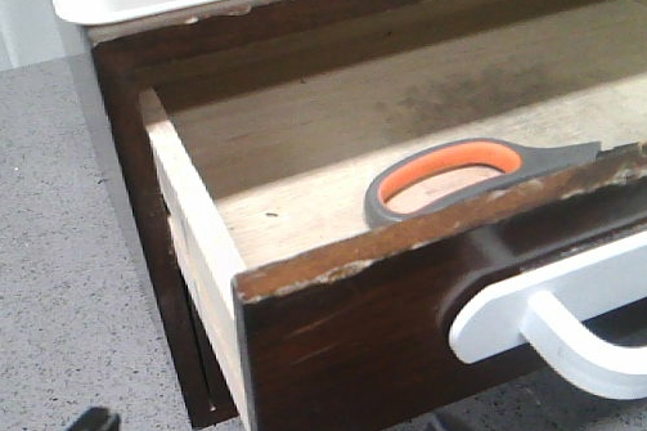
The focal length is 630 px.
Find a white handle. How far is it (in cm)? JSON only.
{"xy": [521, 309], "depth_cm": 16.6}
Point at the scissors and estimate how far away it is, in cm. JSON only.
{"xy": [519, 164], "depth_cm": 27.1}
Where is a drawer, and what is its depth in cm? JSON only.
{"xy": [327, 311], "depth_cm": 14.4}
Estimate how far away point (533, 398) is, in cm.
32.9
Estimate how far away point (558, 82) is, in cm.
33.2
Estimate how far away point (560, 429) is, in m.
0.315
